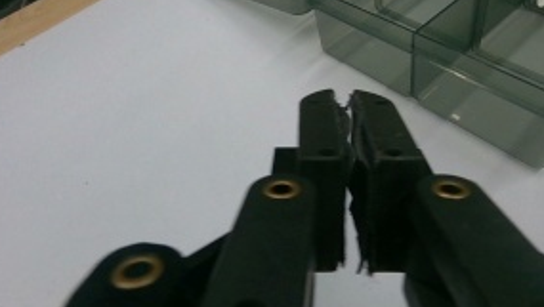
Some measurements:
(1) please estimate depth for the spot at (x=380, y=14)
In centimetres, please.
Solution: 23.7
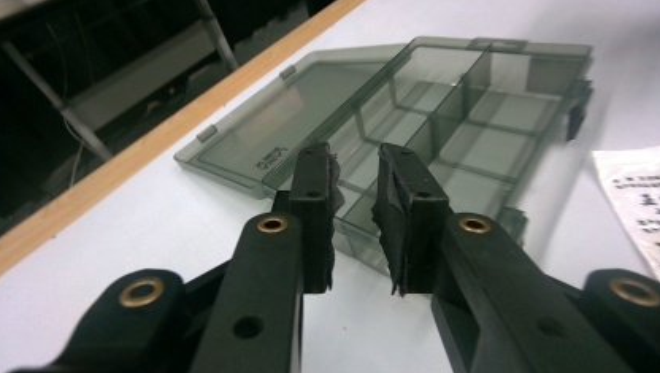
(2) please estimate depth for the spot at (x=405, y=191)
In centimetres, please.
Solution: 8.6
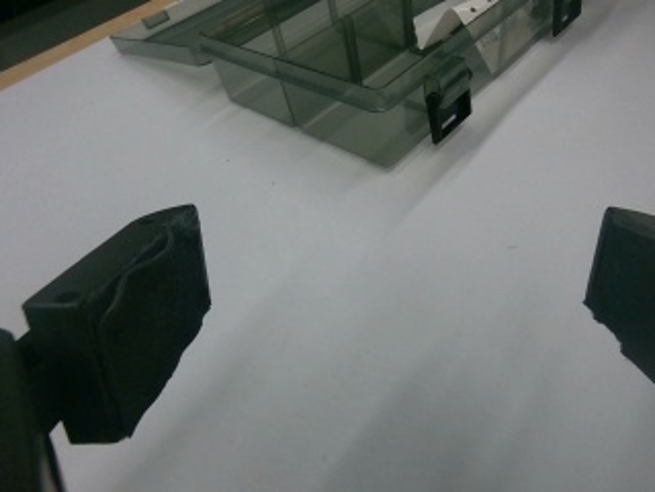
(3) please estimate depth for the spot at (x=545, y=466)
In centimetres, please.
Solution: 11.2
